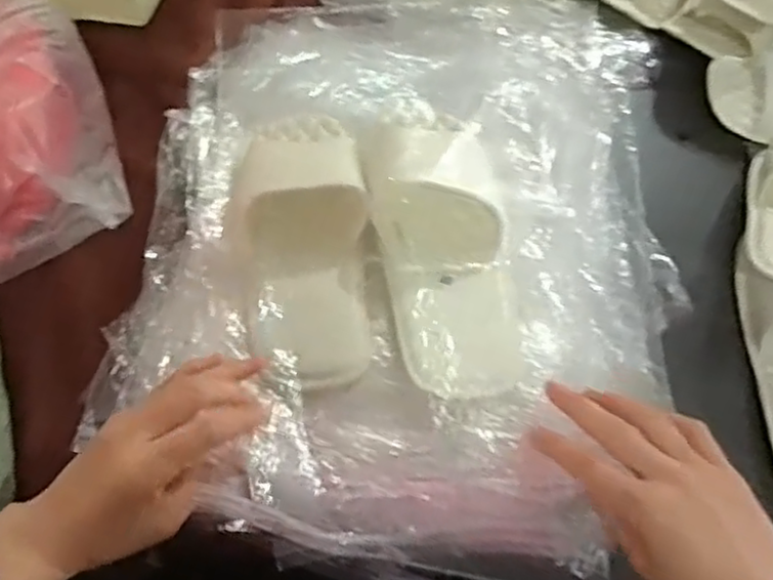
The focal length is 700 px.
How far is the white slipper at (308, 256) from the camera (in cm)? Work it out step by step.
Edges: (294, 123), (305, 390)
Actual size across the view ≈ 21.2 cm
Size in the image = √((305 − 294)² + (390 − 123)²) = 267 px
Depth = focal length × actual size ÷ size in the image = 700 × 21.2 ÷ 267 = 55.6 cm
